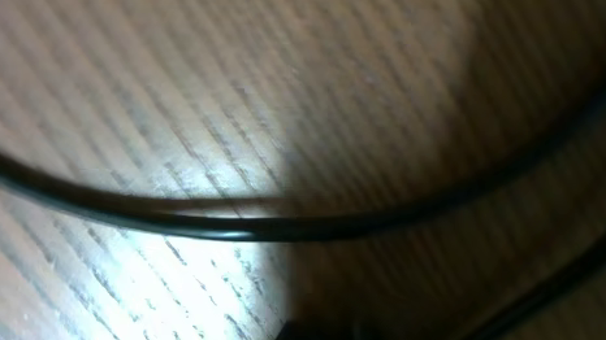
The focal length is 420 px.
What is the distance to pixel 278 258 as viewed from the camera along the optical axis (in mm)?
91

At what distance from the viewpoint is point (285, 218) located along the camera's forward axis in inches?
3.52

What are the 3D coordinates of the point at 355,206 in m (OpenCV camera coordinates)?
(0.011, 0.008, 0.088)

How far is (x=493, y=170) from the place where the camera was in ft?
0.272

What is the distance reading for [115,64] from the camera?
88 mm

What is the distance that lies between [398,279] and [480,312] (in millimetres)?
20

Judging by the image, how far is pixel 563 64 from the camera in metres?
0.079

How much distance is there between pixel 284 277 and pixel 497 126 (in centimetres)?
5.4

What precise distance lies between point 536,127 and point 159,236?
82mm

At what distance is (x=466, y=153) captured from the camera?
8.4 centimetres

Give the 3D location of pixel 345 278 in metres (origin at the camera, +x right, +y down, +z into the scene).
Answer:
(0.009, 0.024, 0.091)

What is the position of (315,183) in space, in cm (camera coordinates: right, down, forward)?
(0.3, 0.3, 8.8)

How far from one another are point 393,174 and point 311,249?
0.078 ft

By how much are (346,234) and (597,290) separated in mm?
56

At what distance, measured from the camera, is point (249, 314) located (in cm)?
9.4

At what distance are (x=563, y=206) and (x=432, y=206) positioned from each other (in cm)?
2.8

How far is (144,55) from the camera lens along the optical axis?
8.7cm

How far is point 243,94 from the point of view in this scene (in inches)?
3.40
